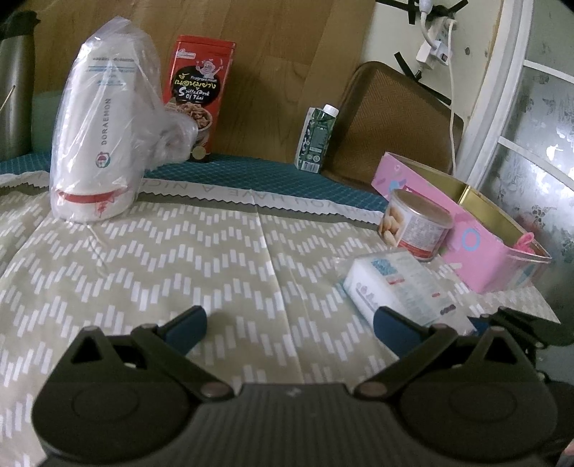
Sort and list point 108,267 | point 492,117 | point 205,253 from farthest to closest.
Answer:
point 492,117, point 205,253, point 108,267

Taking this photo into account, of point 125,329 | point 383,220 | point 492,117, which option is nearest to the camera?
point 125,329

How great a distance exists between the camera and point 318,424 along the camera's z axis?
0.047 meters

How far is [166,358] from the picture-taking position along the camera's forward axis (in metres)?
0.069

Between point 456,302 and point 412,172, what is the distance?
22.5 centimetres

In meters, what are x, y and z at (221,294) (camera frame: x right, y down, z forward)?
(-0.049, 0.032, 0.173)

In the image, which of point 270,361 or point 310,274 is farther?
point 310,274

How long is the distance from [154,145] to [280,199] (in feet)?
0.527

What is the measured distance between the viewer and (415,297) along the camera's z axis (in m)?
0.168

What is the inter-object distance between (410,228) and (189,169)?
0.290 meters

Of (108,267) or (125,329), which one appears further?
(108,267)

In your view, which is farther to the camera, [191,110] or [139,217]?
[191,110]

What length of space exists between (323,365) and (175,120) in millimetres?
253

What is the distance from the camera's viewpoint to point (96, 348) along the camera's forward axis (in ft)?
0.221

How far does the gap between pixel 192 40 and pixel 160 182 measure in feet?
0.704

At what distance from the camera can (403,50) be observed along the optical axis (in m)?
0.439

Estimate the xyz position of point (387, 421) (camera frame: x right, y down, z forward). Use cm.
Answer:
(2.0, 3.8, 4.6)

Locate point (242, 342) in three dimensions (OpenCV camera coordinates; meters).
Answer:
(-0.030, 0.056, 0.148)

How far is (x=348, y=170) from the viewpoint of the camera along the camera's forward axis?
0.542 meters

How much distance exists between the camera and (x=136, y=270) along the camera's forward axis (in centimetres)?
16.6

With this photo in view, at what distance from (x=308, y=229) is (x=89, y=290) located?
0.212 metres

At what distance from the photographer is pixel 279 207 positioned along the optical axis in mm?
305

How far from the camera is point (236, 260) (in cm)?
20.7
